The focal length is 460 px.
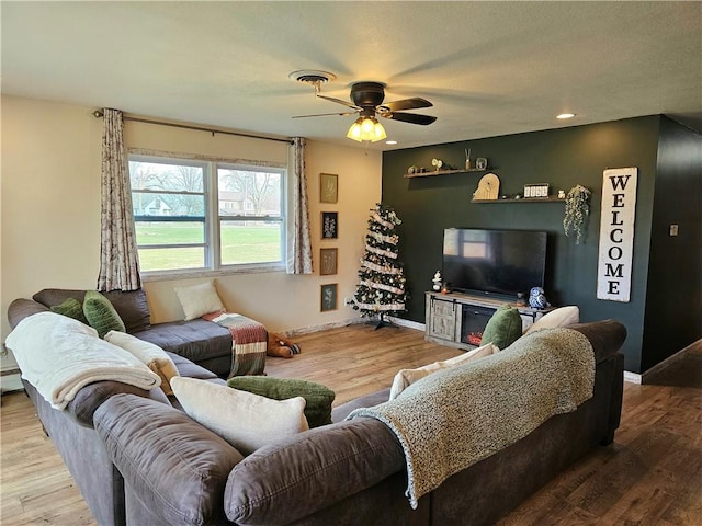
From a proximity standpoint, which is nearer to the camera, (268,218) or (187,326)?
(187,326)

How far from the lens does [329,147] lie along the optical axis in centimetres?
608

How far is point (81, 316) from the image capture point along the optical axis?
3.63 m

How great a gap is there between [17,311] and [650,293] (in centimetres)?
553

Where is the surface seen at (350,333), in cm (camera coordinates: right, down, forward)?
(-1, 94, 606)

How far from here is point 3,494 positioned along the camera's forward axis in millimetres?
2471

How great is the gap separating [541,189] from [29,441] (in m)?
5.05

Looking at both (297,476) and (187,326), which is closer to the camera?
(297,476)

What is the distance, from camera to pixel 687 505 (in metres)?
2.47

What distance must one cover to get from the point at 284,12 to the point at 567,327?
2.41 metres

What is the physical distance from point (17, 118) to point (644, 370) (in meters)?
6.11

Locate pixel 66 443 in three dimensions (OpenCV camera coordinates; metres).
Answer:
(-1.49, 0.95, 2.39)

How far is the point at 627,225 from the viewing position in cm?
434

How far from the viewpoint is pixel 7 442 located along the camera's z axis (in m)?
3.05

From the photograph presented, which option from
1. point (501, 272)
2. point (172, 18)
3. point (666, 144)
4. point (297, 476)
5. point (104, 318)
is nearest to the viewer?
point (297, 476)

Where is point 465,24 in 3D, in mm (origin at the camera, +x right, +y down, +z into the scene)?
(577, -1201, 2299)

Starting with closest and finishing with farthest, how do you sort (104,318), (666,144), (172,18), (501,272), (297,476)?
(297,476), (172,18), (104,318), (666,144), (501,272)

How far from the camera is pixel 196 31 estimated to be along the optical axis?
2.42 m

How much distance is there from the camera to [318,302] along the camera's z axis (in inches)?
243

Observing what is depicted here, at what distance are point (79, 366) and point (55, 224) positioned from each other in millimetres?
2757

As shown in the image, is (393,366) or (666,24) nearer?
(666,24)

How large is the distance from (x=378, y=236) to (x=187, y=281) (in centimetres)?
259

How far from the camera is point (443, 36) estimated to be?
245 cm
